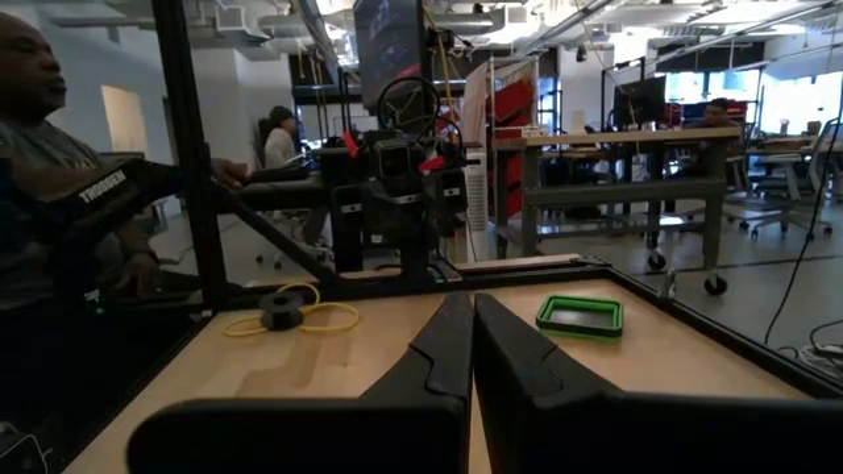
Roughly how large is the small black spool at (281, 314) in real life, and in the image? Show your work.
Actual size ≈ 6.2 cm
Edge pixels: (280, 293), (283, 330)
Size in pixels = sqrt((283 - 280)^2 + (330 - 293)^2) = 37 px
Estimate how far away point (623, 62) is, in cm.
512.2
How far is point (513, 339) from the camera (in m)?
0.07
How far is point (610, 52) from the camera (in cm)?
545.6
